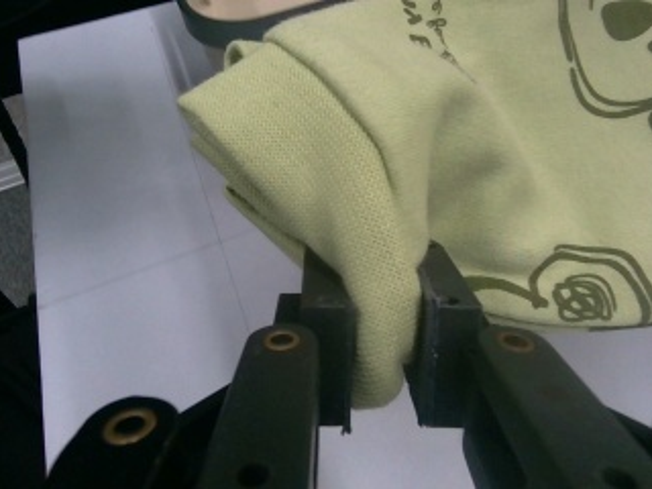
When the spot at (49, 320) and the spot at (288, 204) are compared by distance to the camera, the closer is the spot at (288, 204).
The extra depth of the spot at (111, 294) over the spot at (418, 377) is 16.5 centimeters.
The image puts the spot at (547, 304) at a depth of 10.8 centimeters.
